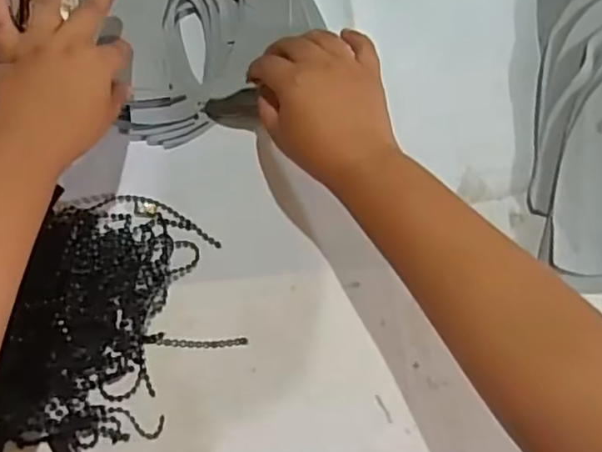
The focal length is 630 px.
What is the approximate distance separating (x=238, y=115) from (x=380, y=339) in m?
0.198

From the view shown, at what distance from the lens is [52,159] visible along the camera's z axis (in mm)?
347

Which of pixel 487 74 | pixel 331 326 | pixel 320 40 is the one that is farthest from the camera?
pixel 487 74

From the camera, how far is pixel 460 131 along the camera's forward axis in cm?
51.8

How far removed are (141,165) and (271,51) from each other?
0.132 meters

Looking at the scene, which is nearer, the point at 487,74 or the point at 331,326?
the point at 331,326

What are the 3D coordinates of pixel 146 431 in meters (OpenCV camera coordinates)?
(-0.108, 0.140, 0.440)

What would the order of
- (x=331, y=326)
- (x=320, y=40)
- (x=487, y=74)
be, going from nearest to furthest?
(x=320, y=40), (x=331, y=326), (x=487, y=74)

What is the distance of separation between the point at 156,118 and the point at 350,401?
0.251 m

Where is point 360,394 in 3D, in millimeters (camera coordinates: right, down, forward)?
(39, 117, 468)

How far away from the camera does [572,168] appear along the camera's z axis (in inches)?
19.78

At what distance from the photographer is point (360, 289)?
48.2 cm

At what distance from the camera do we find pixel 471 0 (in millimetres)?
543

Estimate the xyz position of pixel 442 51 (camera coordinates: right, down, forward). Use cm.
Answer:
(11.5, -14.7, 53.5)

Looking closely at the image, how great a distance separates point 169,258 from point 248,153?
0.100 m

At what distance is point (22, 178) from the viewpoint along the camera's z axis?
0.326m

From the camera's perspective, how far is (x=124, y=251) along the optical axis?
1.449ft

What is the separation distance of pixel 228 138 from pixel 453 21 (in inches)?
8.59

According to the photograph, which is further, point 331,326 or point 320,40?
point 331,326

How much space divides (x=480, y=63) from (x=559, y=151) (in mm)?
95

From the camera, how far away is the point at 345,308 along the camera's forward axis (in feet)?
1.564

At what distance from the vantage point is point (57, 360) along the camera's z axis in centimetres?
42.3
